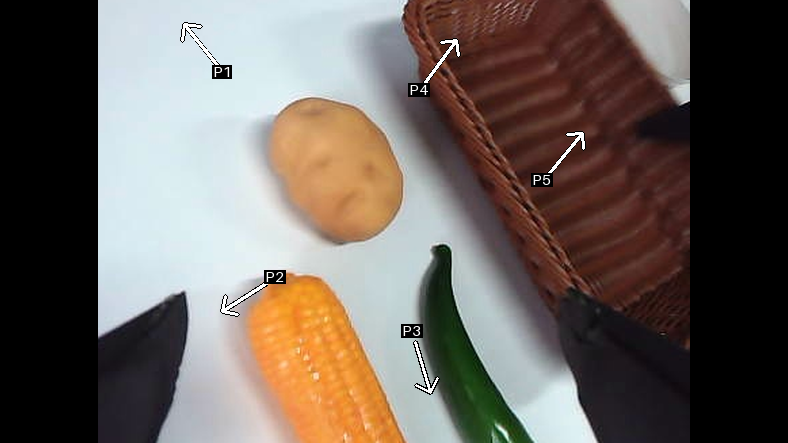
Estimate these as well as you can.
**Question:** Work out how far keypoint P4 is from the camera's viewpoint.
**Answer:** 49.0 centimeters

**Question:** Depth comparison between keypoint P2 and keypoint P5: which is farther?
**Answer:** keypoint P5

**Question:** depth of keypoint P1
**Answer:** 40.2 centimeters

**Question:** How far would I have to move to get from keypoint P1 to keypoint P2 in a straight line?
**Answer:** 20.0 centimeters

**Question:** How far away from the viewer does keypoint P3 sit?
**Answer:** 36.5 centimeters

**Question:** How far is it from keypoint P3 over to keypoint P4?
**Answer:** 27.7 centimeters

